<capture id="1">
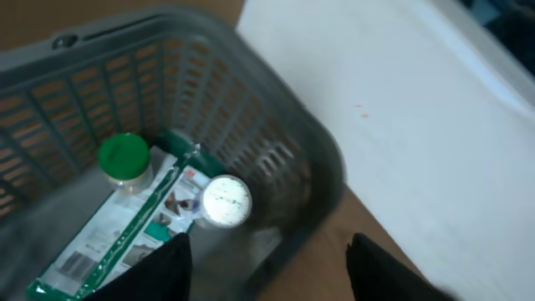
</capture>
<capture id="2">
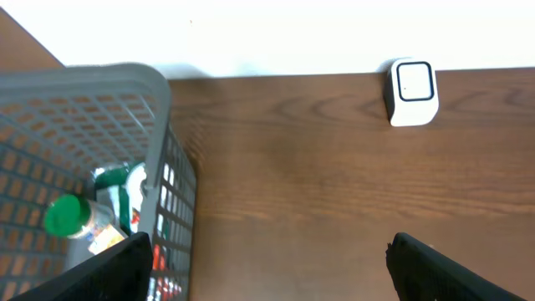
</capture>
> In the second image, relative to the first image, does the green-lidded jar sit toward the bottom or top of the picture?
bottom
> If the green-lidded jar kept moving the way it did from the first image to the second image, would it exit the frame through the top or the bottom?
the bottom
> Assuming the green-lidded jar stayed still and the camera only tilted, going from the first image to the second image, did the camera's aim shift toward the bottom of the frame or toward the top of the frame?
toward the top of the frame
